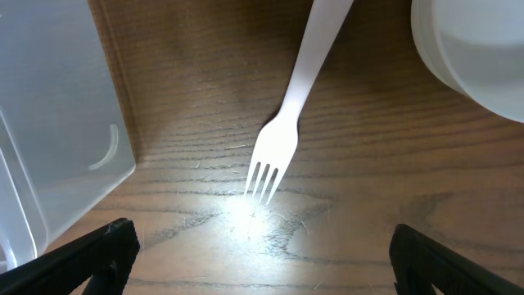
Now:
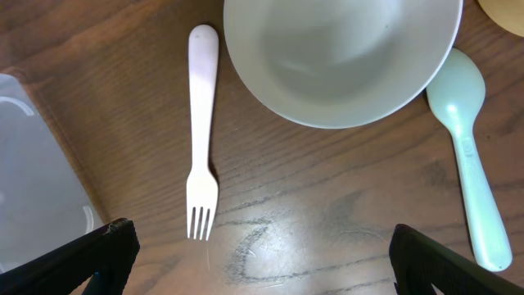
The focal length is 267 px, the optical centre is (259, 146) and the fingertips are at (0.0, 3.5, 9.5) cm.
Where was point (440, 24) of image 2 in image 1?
out of view
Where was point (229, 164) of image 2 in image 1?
[318, 123]
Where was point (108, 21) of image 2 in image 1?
out of view
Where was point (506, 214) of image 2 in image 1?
out of view
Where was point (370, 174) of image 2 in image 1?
[469, 178]
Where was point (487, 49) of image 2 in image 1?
out of view
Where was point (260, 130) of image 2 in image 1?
[371, 95]
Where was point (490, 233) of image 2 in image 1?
out of view
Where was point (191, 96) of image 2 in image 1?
[307, 27]
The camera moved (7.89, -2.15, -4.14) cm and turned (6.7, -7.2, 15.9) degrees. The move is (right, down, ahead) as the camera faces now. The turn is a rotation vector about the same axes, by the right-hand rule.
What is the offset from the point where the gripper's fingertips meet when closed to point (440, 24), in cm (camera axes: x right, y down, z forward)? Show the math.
Same point in image 1: out of view, so can't triangulate
Depth by eye ≈ 14.2 cm
Right of the camera = (x − centre x) × depth / focal length = (440 − 259) × 14.2 / 267 = 9.6 cm
Down from the camera = (y − centre y) × depth / focal length = (24 − 146) × 14.2 / 267 = -6.5 cm
From the fingertips = (right, down, depth) − fingertips = (9.6, -6.5, 14.2) − (0.0, 3.5, 9.5) = (9.6, -10.0, 4.7) cm
Between the fingers? no
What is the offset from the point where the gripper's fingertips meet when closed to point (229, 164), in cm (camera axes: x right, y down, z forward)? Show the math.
Same point in image 1: (318, 123)
Lens distortion: small
Corrected for the turn = (318, 123) rotated by (-6.7, 7.2, -15.9) degrees = (349, 133)
Shift in x = 349 − 229 = 120 px
Pixels from centre = 349 − 259 = 90 px
Depth = (focal length × move right − pixels from centre × move ahead) / shift = (267 × 7.89 − 90 × (-4.14)) / 120 = (2106.63 − (-372.6)) / 120 = 2479.23 / 120 = 20.7 cm
Right of the camera = (x − centre x) × depth / focal length = (229 − 259) × 20.7 / 267 = -2.3 cm
Down from the camera = (y − centre y) × depth / focal length = (164 − 146) × 20.7 / 267 = 1.4 cm
From the fingertips = (right, down, depth) − fingertips = (-2.3, 1.4, 20.7) − (0.0, 3.5, 9.5) = (-2.3, -2.1, 11.2) cm
Between the fingers? no
